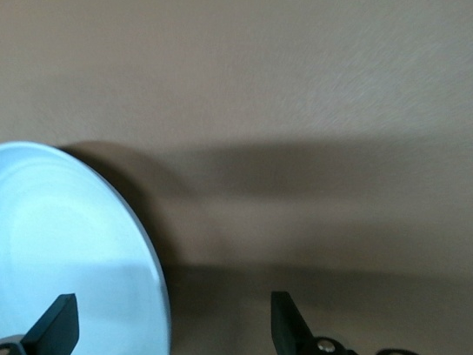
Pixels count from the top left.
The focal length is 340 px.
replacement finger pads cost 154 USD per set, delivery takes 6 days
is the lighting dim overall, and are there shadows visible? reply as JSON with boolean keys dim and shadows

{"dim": true, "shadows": true}

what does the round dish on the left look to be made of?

Probably plastic or glazed ceramic

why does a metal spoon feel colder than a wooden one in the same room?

Metal conducts heat away from your hand faster than wood does.

What's the spacing between the jaw tips and the light blue plate at <51, 258>? Roughly is fine.

5 in

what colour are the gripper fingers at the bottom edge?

The gripper fingers are black.

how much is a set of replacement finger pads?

154 USD per set

